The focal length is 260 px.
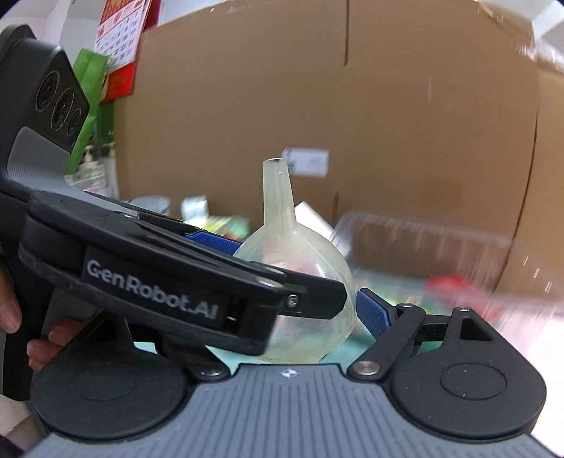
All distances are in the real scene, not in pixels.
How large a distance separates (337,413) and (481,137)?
435 mm

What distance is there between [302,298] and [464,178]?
39.3 centimetres

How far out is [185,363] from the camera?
0.057 meters

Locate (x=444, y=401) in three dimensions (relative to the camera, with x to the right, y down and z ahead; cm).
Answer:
(3.3, 3.7, 3.9)

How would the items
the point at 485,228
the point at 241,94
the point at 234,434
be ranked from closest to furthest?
the point at 234,434, the point at 485,228, the point at 241,94

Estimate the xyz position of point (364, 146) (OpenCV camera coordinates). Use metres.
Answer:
(0.119, -0.130, 0.392)

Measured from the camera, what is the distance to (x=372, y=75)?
0.345 m

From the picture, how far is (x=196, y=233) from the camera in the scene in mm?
174

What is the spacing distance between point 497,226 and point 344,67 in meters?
0.366

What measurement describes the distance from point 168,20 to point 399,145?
0.616 meters

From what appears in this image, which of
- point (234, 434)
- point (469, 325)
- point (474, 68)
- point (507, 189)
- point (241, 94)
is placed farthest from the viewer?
point (241, 94)

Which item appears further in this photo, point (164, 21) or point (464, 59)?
point (164, 21)

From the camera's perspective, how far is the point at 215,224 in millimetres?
407

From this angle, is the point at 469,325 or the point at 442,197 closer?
the point at 469,325

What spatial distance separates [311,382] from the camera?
2.09 inches

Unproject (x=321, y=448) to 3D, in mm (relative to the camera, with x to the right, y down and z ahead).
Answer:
(6, 39, 34)

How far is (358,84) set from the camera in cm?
35.8

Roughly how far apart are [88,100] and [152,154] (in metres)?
0.288

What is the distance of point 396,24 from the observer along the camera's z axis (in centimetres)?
29.5

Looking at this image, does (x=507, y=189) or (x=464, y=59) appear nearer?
(x=464, y=59)

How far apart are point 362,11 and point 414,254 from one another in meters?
0.414

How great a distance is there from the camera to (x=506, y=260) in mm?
338

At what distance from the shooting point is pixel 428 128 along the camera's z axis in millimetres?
343
